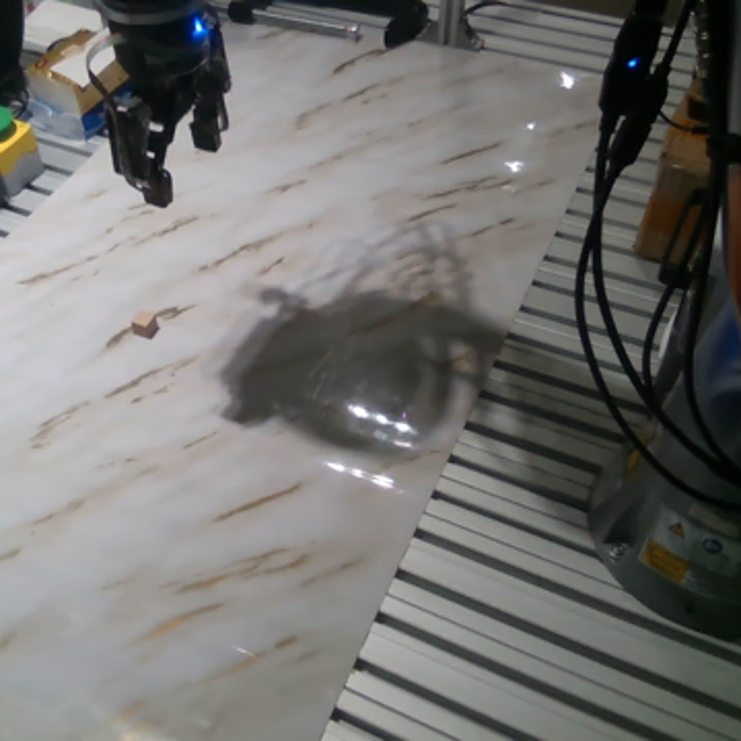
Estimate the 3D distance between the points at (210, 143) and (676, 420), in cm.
46.8
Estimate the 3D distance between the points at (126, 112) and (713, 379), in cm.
48.2
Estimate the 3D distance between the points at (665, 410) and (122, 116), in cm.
47.1
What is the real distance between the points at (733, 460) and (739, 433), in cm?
1.9
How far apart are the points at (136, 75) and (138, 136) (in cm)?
4.7
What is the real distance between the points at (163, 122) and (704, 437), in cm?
48.2
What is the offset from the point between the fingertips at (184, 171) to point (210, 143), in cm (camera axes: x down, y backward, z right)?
-3.1, -2.0, 2.2
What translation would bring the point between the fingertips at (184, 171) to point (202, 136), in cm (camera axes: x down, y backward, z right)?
-3.6, -1.9, 1.4
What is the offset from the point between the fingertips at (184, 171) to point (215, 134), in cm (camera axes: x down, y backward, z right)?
-3.6, -1.0, 2.7
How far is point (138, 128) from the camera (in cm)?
74.1
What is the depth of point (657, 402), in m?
0.721
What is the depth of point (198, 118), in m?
0.853
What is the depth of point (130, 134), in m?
0.741
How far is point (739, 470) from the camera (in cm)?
66.5
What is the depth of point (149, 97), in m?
0.748
